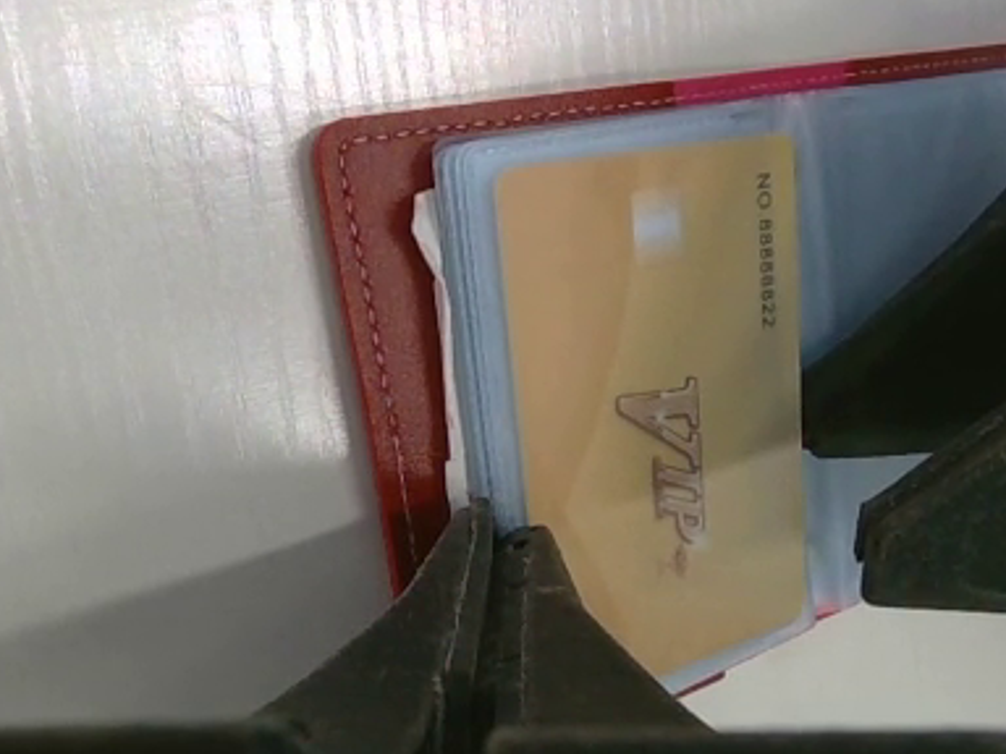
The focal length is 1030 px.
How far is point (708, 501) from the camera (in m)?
0.167
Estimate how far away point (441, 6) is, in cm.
14.1
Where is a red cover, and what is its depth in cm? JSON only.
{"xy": [373, 161], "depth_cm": 13.7}
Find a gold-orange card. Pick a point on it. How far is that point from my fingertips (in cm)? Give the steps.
Where the fingertips would meet: at (512, 550), depth ≈ 14.9 cm
Gold-orange card: at (651, 263), depth ≈ 15.3 cm
Ahead = object depth - fingertip depth = 15.3 - 14.9 = 0.4 cm
Right of the fingertips ≈ 2.0 cm
Down from the fingertips ≈ -4.2 cm
Total distance = √(ahead² + right² + down²) = √(0.4² + 2.0² + (-4.2)²) = 4.7 cm
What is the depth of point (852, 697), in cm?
21.4
